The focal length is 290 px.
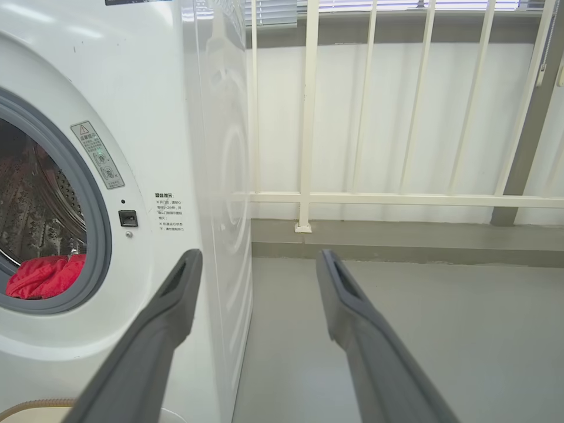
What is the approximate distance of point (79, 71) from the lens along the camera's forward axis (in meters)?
0.28

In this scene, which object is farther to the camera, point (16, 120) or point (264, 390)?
point (264, 390)

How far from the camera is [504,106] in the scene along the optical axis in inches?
49.89

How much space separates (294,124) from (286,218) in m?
0.45

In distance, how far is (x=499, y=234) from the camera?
136.0 cm

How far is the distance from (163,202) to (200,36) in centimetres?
18.8

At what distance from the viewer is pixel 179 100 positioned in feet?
0.95

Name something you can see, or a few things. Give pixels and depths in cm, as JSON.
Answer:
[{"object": "white railing", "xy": [403, 200], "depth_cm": 131.4}]

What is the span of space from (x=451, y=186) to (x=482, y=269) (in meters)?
0.36

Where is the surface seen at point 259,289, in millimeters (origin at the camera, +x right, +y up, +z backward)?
(-80, -285, -1026)

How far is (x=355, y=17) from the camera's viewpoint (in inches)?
46.84

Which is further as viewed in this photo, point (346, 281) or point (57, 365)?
point (57, 365)

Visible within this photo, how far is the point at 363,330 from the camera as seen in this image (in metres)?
0.07

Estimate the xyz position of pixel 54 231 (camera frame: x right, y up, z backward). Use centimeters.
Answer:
(-61.2, -5.0, -70.4)

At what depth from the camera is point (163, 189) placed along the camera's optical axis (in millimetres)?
320

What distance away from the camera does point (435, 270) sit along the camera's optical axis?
1186 millimetres

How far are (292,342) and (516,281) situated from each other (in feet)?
2.97
